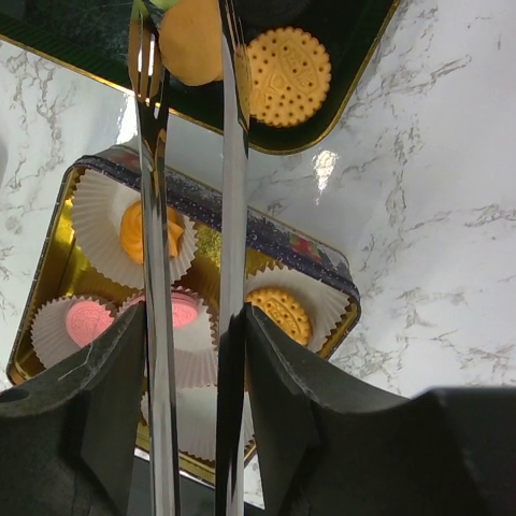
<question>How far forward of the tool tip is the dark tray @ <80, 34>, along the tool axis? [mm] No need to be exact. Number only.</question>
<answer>167</answer>
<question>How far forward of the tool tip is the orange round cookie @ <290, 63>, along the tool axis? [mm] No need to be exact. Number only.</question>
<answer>129</answer>
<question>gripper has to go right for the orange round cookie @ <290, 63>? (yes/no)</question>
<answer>yes</answer>
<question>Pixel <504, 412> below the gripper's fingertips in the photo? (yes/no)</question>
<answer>yes</answer>
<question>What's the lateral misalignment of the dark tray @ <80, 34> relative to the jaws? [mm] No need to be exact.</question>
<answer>left by 64</answer>
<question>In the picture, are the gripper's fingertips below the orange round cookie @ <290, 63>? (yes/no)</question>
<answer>yes</answer>
